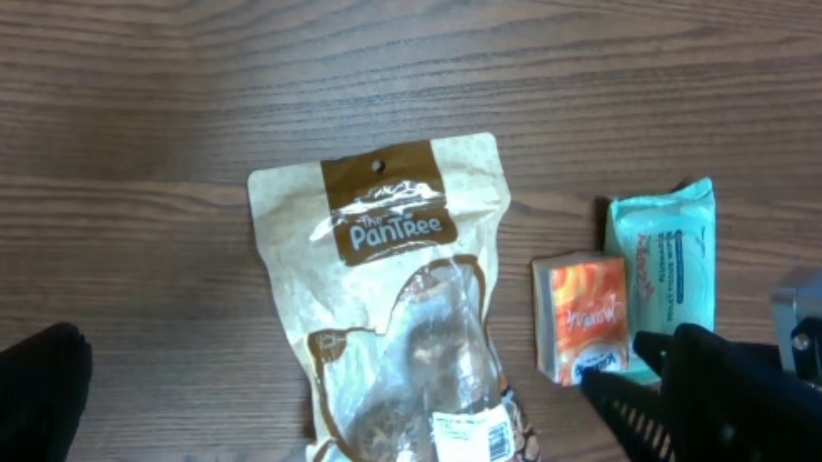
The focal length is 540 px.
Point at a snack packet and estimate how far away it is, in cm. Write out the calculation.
Pixel: (374, 220)
Edge pixels: (282, 324), (489, 298)
Span in the image = sqrt((489 - 282)^2 + (324 - 298)^2) = 209 px
True span: about 12.7 cm
Depth = focal length * true span / span in the image = 540 * 12.7 / 209 = 32.8 cm
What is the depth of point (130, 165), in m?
0.30
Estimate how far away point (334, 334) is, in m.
0.32
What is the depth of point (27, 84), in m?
0.29
